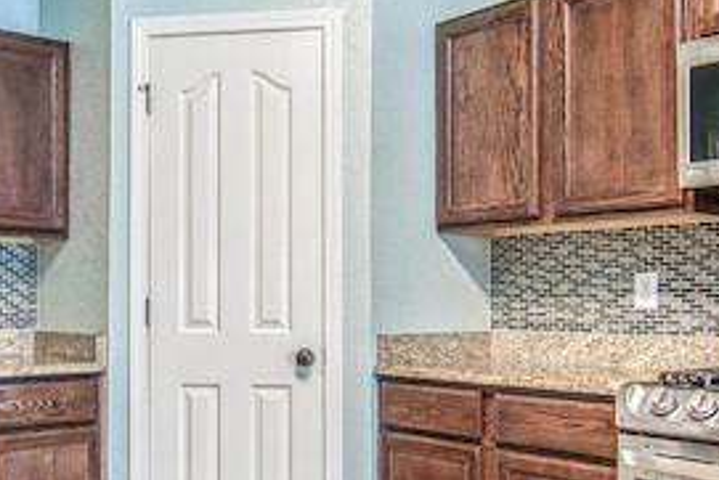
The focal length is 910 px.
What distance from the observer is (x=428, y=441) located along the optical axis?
2995mm

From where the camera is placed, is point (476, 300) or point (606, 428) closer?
point (606, 428)

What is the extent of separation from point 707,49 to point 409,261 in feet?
3.78

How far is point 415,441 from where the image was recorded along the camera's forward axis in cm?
303

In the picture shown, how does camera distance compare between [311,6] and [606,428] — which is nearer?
[606,428]

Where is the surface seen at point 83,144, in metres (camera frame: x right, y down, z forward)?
(-1.06, -0.37, 3.40)

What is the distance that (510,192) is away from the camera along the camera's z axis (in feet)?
10.5

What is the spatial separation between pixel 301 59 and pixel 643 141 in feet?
3.75

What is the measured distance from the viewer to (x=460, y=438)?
290cm

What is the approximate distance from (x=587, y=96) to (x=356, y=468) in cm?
142

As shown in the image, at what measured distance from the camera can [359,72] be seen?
3230 millimetres

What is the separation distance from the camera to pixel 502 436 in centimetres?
279

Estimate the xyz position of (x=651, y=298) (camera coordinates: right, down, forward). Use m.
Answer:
(0.95, 0.20, 3.18)

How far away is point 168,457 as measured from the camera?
3.14m

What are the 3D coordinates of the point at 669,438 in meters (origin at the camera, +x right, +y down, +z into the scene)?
(0.75, 0.49, 2.34)

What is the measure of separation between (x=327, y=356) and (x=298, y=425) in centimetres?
26

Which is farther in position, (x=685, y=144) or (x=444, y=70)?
(x=444, y=70)

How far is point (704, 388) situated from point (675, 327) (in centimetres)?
82

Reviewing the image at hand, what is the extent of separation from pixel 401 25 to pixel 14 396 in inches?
74.2

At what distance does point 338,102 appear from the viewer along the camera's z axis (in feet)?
10.5

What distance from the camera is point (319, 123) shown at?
320cm
